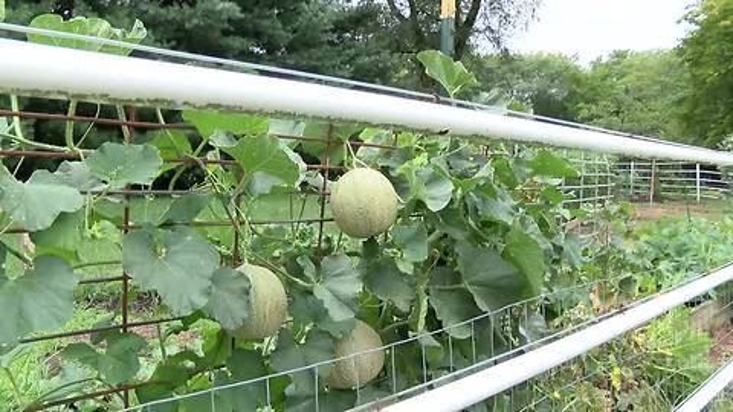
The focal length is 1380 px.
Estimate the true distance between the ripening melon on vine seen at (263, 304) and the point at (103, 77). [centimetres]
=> 77 cm
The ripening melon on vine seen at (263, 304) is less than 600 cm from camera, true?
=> yes
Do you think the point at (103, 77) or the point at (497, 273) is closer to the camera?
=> the point at (103, 77)
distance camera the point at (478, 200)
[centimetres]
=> 344 cm
